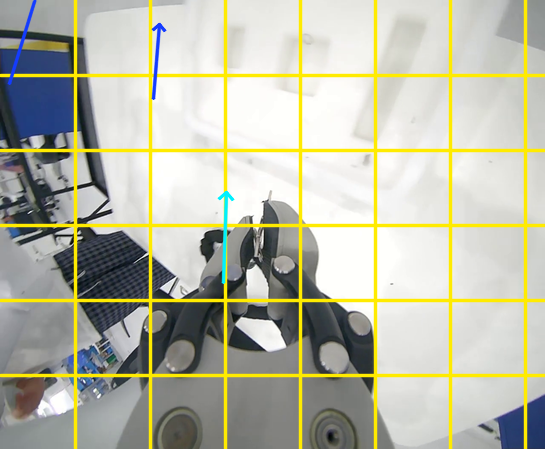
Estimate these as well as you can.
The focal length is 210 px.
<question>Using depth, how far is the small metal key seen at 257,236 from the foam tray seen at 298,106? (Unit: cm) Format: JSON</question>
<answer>{"value_cm": 17.6}</answer>
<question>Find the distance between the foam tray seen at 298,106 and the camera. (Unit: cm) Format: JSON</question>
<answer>{"value_cm": 22.3}</answer>
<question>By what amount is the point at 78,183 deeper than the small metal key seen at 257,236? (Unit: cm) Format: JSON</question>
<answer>{"value_cm": 214.7}</answer>
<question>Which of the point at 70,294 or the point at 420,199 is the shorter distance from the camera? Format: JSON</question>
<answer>{"value": "point at 420,199"}</answer>
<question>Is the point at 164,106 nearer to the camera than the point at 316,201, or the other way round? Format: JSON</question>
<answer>{"value": "point at 316,201"}</answer>
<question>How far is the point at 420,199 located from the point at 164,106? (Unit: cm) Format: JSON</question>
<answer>{"value_cm": 43.0}</answer>
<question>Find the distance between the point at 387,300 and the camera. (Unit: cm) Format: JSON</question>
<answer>{"value_cm": 28.0}</answer>
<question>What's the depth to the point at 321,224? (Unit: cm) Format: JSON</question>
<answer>{"value_cm": 29.3}</answer>
